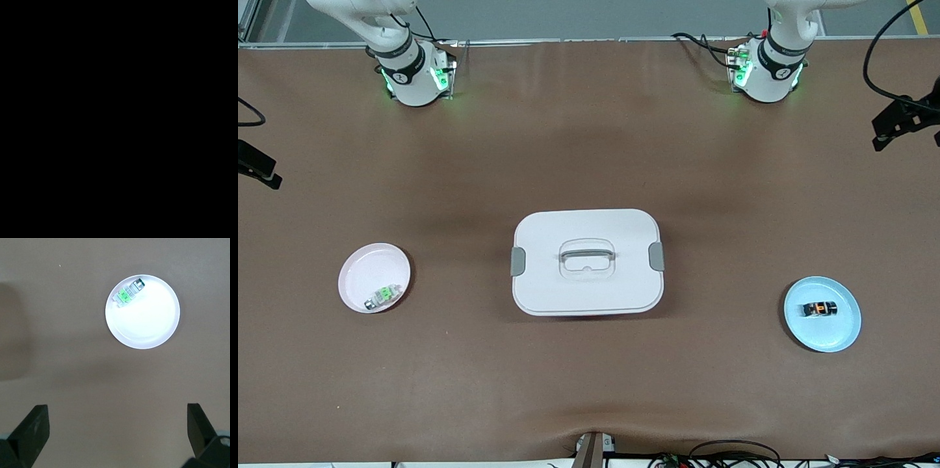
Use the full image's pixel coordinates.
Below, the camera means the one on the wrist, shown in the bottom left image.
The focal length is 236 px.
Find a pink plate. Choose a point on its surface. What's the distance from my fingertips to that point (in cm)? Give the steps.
Where the fingertips would meet: at (118, 408), depth ≈ 16.4 cm
Pink plate: at (147, 328), depth ≈ 60.4 cm
Forward = object depth − fingertip depth = 60.4 − 16.4 = 44.0 cm
Right of the fingertips ≈ 4.7 cm
Down from the fingertips ≈ -4.6 cm
Straight-line distance = √(forward² + right² + down²) = √(44.0² + 4.7² + (-4.6)²) = 44.5 cm
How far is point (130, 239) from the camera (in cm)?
58.6
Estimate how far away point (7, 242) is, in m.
0.595
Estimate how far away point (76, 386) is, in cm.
62.6
